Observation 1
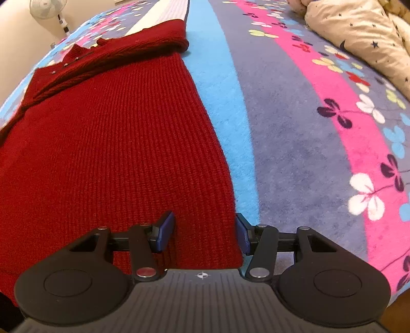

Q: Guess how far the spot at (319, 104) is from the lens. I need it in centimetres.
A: It's 23.2 cm away.
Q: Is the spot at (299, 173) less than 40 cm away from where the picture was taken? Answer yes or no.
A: Yes.
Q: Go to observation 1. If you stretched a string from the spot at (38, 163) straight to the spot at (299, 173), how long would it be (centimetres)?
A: Around 31.9 cm.
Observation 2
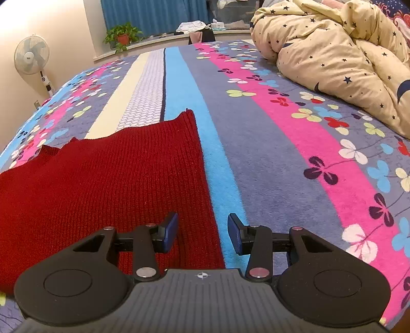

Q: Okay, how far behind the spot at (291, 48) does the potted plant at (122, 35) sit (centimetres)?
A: Around 110.5 cm deeper.
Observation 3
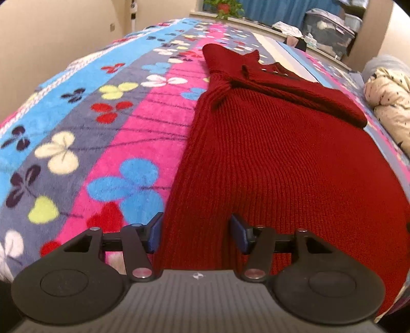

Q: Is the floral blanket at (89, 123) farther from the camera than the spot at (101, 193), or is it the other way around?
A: I think the floral blanket at (89, 123).
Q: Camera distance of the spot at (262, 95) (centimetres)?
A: The depth is 32.3 cm.
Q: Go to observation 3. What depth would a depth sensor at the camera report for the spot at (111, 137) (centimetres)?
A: Roughly 20.6 cm from the viewpoint.
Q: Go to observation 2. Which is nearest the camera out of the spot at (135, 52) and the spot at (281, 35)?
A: I'd say the spot at (281, 35).
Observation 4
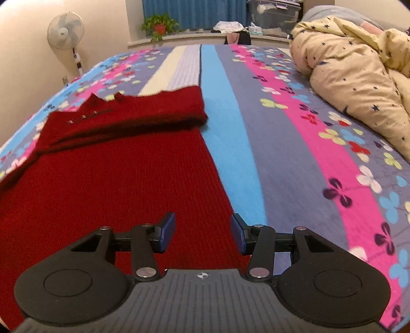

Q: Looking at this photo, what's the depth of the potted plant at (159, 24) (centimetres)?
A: Around 162.3 cm.
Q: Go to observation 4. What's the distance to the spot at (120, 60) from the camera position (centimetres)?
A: 110.3 cm or so.
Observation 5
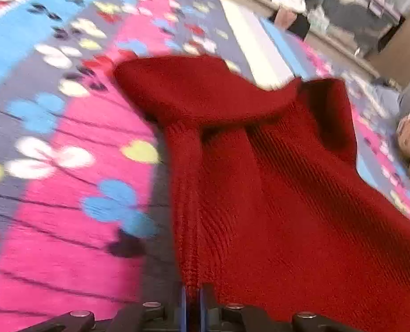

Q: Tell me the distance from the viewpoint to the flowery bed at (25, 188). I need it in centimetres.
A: The flowery bed at (25, 188) sits about 25.6 cm away.
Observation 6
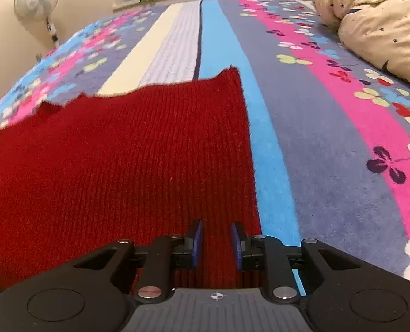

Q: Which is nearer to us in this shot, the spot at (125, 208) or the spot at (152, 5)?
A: I'd say the spot at (125, 208).
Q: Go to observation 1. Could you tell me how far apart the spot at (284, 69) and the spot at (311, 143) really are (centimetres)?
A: I'd say 17.3 cm.
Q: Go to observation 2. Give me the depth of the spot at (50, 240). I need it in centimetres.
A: Close to 14.2 cm.
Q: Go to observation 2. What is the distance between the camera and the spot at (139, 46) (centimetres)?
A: 160.1 cm or so.
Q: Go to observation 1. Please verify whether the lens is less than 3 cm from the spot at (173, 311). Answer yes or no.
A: No.
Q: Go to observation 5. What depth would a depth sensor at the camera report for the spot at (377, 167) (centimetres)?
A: 80.1 cm or so.
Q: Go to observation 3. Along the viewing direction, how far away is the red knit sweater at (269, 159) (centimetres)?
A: Maybe 21.7 cm.
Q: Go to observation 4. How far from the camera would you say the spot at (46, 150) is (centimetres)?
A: Looks like 34.3 cm.
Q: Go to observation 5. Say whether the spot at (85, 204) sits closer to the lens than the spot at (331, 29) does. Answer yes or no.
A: Yes.
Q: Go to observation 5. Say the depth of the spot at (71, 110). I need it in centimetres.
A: Looks like 36.3 cm.
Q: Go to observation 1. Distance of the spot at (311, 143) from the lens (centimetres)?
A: It's about 19.8 cm away.
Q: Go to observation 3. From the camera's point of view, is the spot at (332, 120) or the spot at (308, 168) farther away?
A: The spot at (332, 120) is further.
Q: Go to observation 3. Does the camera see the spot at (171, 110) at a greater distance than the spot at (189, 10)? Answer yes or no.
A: No.
